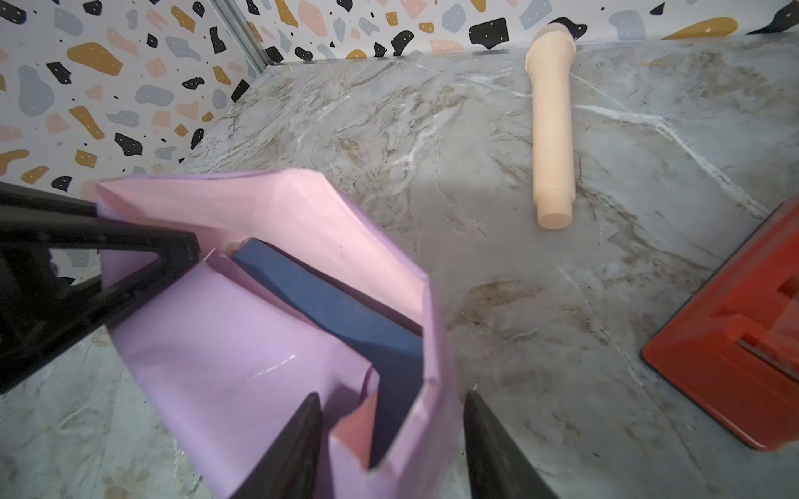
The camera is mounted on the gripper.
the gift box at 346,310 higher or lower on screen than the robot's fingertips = higher
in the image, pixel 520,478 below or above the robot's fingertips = below
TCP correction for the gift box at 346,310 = left: 1.9 centimeters / up: 0.9 centimeters
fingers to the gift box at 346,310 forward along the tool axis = 3.6 centimeters
